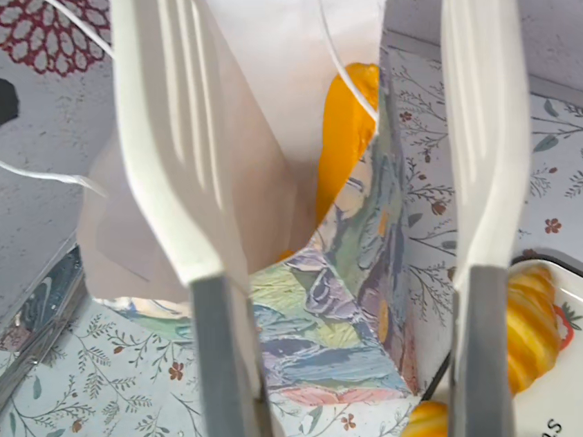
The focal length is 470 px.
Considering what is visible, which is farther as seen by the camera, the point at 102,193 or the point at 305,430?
the point at 305,430

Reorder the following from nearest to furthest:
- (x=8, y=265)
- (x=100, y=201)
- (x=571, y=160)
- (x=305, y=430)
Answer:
(x=100, y=201)
(x=305, y=430)
(x=571, y=160)
(x=8, y=265)

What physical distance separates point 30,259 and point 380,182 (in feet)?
1.967

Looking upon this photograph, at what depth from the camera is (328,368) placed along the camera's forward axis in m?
0.325

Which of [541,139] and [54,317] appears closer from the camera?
[541,139]

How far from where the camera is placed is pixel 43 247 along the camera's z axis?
697 mm

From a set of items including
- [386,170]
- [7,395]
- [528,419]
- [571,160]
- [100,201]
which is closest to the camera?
[386,170]

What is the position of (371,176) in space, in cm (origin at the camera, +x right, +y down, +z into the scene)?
(4.0, -1.8, 22.3)

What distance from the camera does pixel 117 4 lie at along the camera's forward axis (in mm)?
90

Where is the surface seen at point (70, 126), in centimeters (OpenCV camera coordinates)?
(-27.4, -10.6, 66.9)

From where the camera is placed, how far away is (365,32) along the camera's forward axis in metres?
0.321

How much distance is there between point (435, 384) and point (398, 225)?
177 millimetres

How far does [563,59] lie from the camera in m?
0.506

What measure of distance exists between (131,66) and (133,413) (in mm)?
484

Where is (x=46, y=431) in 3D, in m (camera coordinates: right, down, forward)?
(-0.253, 0.214, 0.525)

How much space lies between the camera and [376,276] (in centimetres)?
25.9

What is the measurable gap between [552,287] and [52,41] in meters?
0.611

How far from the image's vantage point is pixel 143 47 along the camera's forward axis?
8.8cm

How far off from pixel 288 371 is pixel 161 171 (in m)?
0.268

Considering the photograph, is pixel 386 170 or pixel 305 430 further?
pixel 305 430

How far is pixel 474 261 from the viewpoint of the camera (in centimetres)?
6.9

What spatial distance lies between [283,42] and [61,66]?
39.8 centimetres

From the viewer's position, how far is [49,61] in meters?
0.627
